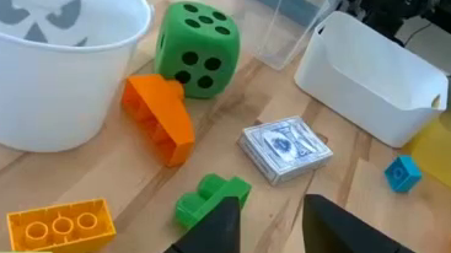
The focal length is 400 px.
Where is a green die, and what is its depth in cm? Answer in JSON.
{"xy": [199, 48], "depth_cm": 40.8}
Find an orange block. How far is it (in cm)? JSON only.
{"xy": [159, 114], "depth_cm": 36.9}
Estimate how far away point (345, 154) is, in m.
0.489
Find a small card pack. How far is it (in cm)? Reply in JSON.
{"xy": [284, 147], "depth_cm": 42.3}
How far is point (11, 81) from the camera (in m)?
0.266
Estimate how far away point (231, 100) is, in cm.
48.1
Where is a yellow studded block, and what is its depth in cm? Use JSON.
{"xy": [60, 227], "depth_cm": 27.4}
